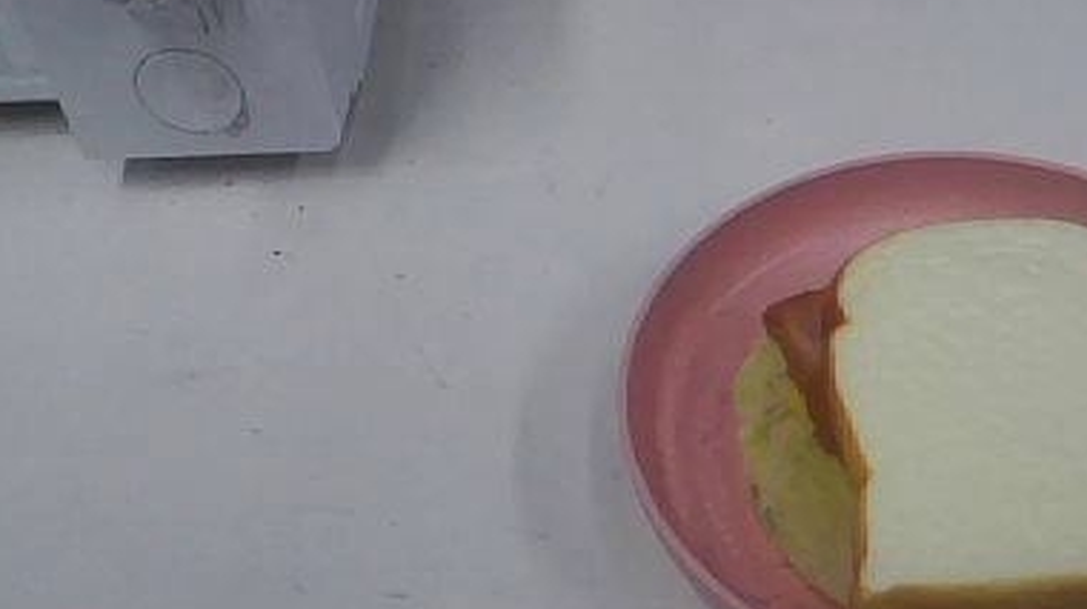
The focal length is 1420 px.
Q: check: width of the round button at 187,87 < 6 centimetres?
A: yes
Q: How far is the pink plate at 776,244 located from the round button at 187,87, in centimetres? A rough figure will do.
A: I get 21 centimetres.
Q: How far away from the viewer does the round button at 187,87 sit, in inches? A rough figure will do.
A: The camera is 19 inches from the round button at 187,87.
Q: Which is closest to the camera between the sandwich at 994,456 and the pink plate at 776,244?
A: Looks like the sandwich.
